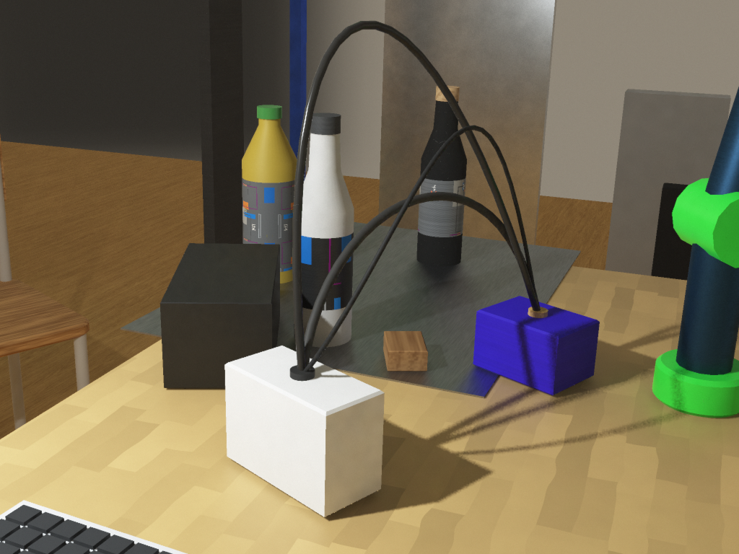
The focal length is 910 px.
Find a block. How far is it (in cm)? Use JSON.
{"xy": [405, 351], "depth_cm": 86.6}
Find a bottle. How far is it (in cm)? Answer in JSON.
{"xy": [326, 230], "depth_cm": 88.8}
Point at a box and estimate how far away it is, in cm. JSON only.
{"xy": [219, 311], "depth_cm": 80.2}
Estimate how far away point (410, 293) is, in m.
1.093
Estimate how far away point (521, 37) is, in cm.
295.7
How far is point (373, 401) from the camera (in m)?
0.635
